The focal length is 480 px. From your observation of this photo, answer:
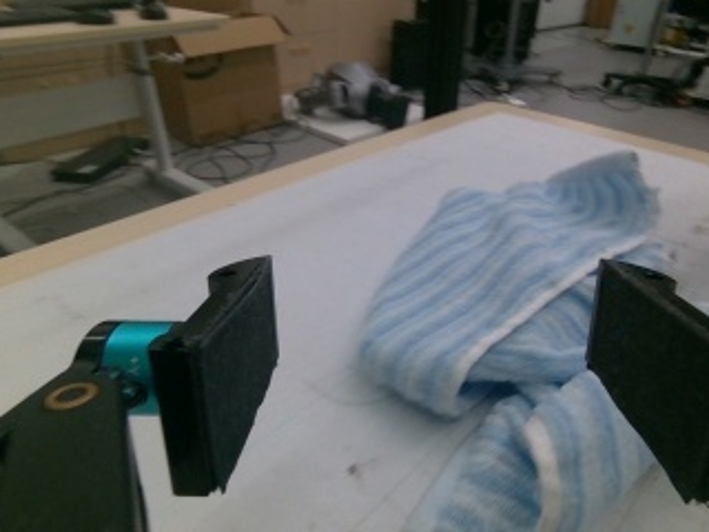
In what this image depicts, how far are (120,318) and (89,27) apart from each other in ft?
4.19

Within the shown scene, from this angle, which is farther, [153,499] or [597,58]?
[597,58]

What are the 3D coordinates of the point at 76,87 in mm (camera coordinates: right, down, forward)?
(-937, -604, 1681)

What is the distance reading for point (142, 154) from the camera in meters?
2.18

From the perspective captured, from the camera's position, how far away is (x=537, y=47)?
4043 mm

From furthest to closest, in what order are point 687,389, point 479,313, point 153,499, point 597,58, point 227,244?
point 597,58
point 227,244
point 479,313
point 153,499
point 687,389

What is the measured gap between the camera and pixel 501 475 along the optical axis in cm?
18.4

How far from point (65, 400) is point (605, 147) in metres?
0.56

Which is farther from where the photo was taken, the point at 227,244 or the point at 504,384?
the point at 227,244

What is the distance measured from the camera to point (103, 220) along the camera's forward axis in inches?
69.27

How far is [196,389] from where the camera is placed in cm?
6.9

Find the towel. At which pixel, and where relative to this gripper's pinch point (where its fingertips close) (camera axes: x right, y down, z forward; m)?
(515,300), offset (0.060, 0.009, 0.113)

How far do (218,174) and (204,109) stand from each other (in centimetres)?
38.7

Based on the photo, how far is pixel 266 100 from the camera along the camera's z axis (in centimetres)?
244.2

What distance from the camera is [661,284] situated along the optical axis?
85 millimetres

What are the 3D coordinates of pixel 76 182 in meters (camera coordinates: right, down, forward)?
(-1.129, -0.339, 2.028)

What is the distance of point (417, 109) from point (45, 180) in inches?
69.87

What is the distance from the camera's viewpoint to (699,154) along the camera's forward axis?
20.51 inches
